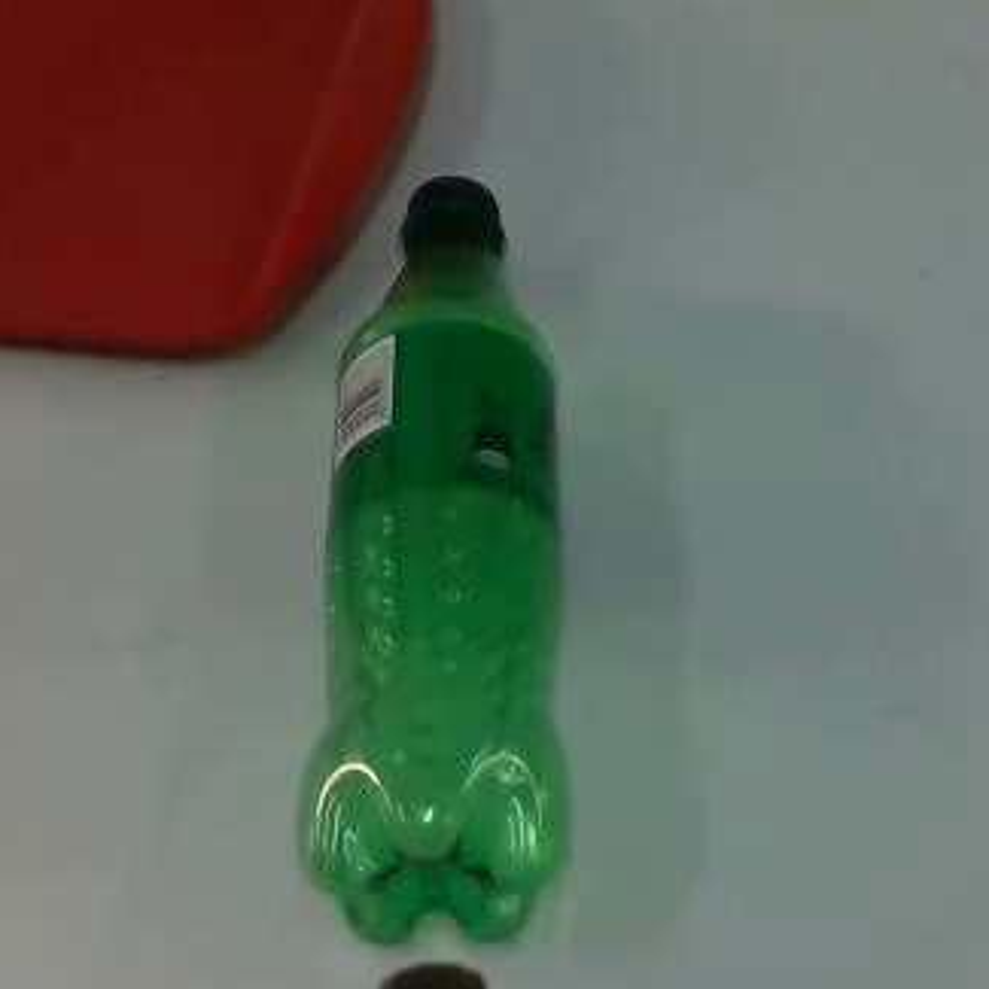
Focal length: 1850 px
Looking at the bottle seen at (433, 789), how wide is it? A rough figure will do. Around 6cm
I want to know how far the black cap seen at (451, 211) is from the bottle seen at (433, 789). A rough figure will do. Around 21cm
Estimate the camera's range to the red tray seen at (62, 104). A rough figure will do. Around 65cm
